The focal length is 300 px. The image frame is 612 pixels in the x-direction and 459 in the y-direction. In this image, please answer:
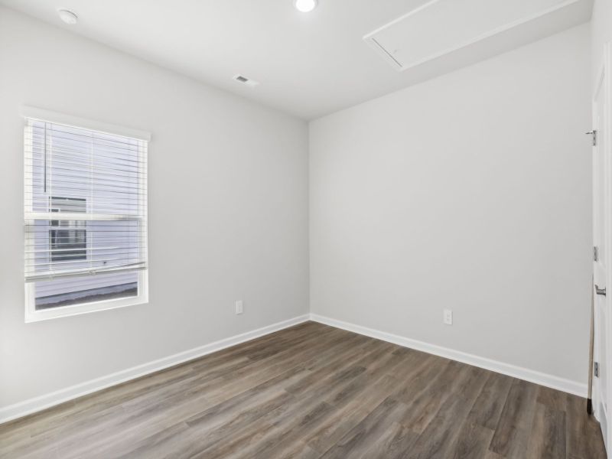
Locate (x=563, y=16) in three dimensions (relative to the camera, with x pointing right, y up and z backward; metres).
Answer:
(1.81, 1.49, -2.14)

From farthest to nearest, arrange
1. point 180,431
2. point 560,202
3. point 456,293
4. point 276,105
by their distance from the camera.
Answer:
point 276,105
point 456,293
point 560,202
point 180,431

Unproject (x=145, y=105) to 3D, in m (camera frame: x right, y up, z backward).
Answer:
(-1.40, 1.09, -2.66)

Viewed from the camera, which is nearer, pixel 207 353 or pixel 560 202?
pixel 560 202

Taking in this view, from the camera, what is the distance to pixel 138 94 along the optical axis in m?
2.62

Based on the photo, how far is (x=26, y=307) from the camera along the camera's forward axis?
209cm

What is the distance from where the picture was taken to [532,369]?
246 centimetres

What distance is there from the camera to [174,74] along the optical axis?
284cm

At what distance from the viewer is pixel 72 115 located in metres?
2.28

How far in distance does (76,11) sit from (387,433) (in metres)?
3.44

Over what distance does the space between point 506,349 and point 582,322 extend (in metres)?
0.59

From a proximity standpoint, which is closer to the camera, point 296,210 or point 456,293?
point 456,293

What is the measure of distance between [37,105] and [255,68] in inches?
66.3

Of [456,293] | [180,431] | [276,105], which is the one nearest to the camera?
[180,431]

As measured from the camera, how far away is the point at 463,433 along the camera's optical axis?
1874 millimetres

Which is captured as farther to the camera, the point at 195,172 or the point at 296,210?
the point at 296,210

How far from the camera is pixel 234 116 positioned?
3322 millimetres

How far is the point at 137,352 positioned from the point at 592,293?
3552 mm

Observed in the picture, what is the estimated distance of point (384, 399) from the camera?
2246 mm

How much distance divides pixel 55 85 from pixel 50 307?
5.30 feet

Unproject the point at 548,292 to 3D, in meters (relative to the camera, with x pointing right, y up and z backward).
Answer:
(1.89, -0.49, -2.38)

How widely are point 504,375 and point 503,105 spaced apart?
227 cm

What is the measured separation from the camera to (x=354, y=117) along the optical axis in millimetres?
3682
